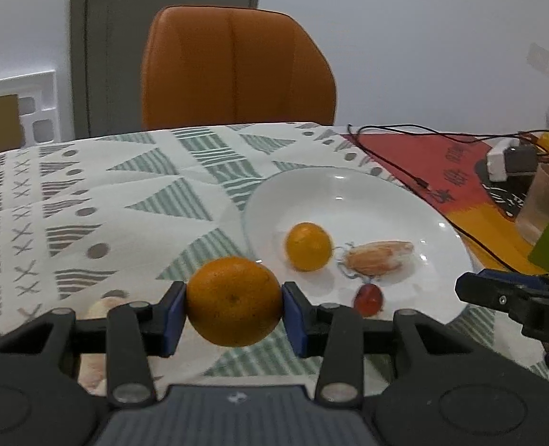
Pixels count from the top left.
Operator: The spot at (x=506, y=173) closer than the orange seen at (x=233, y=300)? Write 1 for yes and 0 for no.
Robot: 0
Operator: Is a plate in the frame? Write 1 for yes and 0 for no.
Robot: 1
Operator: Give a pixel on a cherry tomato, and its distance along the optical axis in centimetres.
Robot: (x=368, y=300), 24 cm
